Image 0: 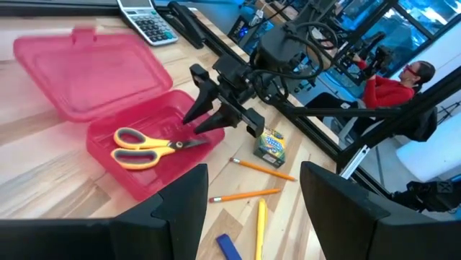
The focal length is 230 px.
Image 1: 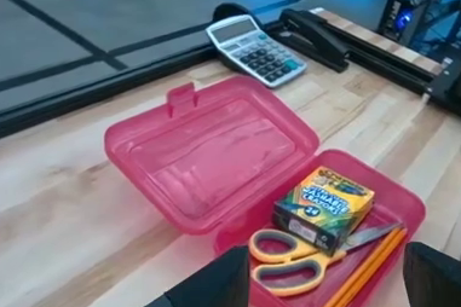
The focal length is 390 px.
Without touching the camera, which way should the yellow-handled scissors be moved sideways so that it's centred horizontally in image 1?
Left

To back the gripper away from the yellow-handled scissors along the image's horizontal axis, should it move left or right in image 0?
Right

